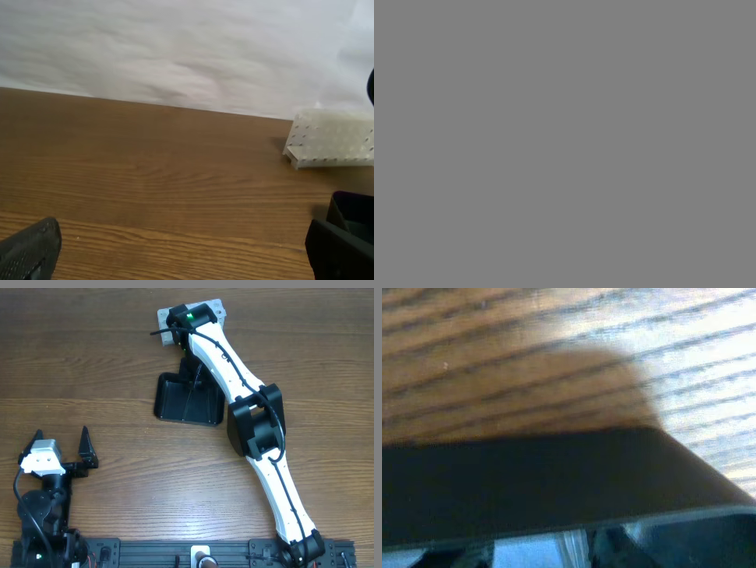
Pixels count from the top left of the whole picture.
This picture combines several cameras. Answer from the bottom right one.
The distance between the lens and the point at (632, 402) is 4.0in.
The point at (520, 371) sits 3.4in from the camera.
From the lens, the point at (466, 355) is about 3.2in away.
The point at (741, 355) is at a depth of 4.0in.
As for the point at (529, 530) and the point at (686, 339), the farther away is the point at (686, 339).
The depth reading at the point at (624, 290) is 3.2in.
